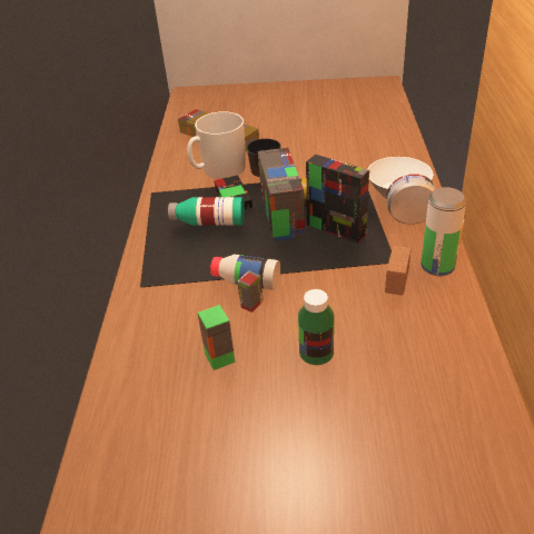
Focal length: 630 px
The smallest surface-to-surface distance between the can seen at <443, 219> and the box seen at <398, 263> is 0.020 m.
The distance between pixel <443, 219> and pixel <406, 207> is 0.159 m.
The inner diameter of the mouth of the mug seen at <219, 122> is 0.089 m.
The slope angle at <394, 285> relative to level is 90 deg.
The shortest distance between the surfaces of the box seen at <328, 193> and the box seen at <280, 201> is 0.010 m.
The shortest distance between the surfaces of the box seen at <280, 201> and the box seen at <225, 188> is 0.020 m.
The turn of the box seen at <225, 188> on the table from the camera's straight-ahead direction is 15 deg.
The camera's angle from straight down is 51 deg.
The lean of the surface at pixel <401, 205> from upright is 0 deg.
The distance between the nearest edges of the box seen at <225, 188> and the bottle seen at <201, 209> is 0.006 m.
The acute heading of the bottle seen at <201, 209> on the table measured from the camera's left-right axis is 5 deg.
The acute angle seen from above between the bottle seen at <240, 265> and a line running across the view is 17 deg.
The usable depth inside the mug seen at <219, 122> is 0.098 m.
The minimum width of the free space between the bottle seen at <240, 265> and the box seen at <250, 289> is 0.006 m.
